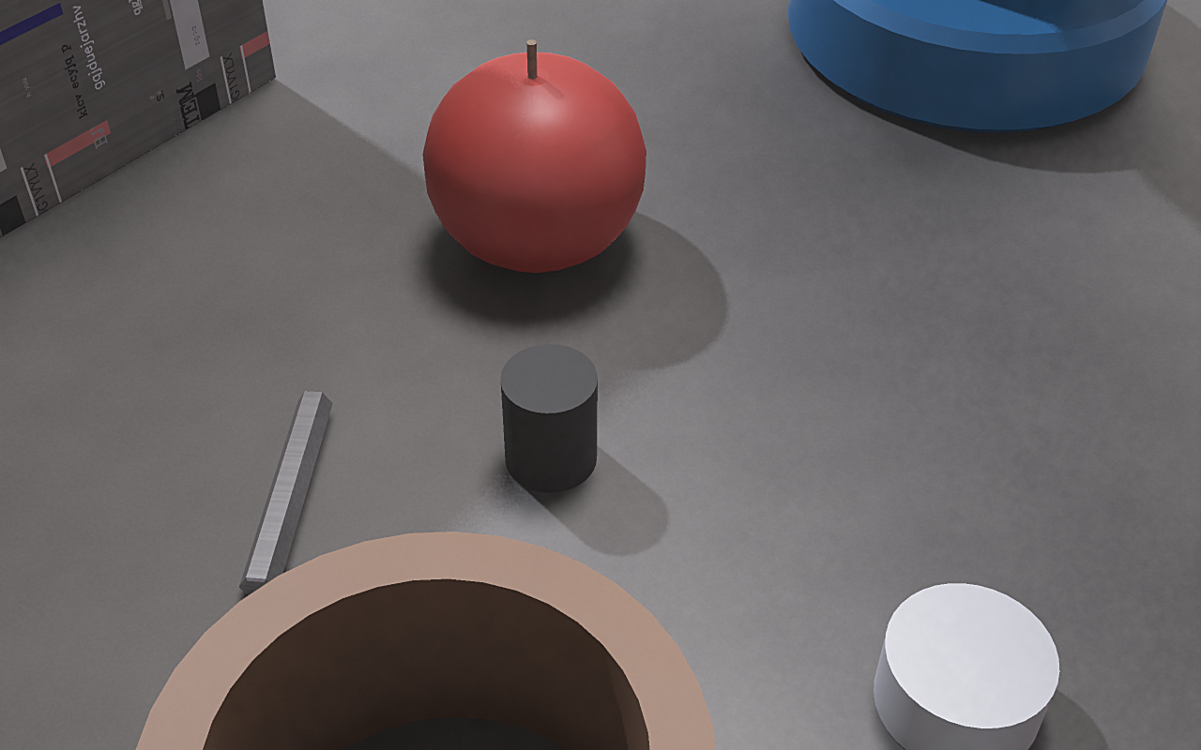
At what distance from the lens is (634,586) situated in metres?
0.333

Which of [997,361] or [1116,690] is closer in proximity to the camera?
[1116,690]

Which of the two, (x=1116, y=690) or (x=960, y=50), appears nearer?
(x=1116, y=690)

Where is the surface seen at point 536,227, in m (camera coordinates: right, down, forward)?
(-0.016, -0.038, 0.375)

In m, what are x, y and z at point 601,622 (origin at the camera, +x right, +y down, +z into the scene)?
(0.000, 0.045, 0.268)

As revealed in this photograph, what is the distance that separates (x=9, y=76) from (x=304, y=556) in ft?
0.527

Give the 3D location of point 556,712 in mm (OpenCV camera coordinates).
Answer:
(-9, 68, 296)

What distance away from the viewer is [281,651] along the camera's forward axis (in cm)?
26.9

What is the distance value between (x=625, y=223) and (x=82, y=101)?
0.521 ft

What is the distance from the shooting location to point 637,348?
0.387 m

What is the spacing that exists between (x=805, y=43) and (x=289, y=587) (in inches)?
10.92

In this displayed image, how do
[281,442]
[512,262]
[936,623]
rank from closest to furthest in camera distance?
[936,623]
[281,442]
[512,262]

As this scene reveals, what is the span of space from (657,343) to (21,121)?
184 millimetres

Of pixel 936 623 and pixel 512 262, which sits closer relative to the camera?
pixel 936 623

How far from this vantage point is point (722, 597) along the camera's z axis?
0.331 m

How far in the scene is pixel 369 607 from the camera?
0.277 meters

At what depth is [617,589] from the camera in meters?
0.274

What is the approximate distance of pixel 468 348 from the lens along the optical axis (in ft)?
1.270

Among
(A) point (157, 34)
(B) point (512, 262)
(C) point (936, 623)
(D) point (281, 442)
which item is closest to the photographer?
(C) point (936, 623)

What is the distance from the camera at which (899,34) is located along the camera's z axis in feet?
1.436

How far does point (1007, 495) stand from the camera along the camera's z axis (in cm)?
35.3

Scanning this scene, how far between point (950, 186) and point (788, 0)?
11.0cm

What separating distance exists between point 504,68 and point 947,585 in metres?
0.173
